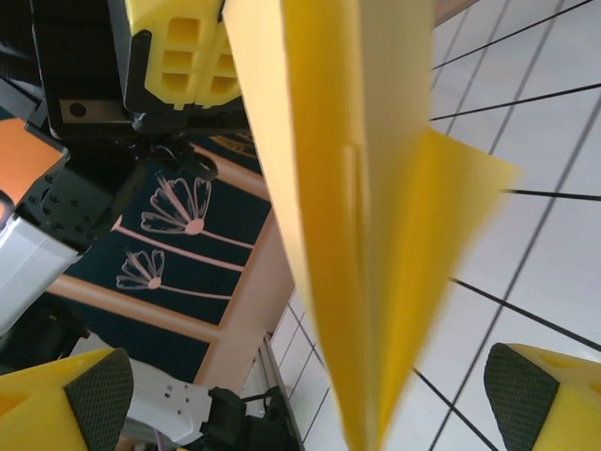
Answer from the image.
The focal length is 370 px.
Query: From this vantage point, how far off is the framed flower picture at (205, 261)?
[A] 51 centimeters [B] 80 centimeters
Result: B
